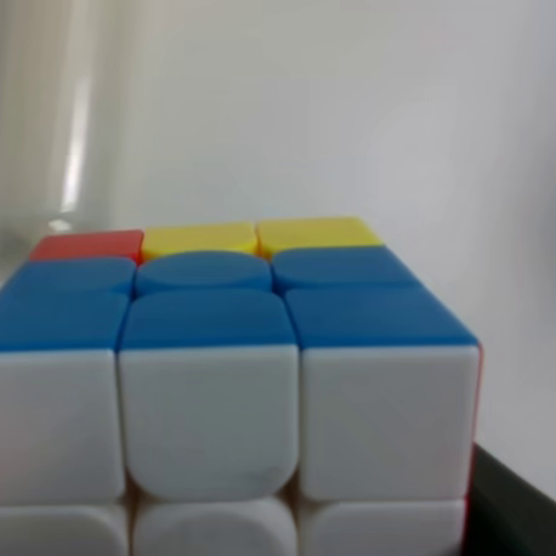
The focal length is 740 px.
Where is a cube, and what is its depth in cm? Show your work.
Pixel: (217, 540)
Edges: (134, 540), (296, 540)
Span in the image = 296 - 134 = 162 px
Actual span: about 1.9 cm
Depth = focal length * actual span / span in the image = 740 * 1.9 / 162 = 8.7 cm
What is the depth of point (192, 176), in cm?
31.8
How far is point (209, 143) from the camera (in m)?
0.321
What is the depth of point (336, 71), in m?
0.336
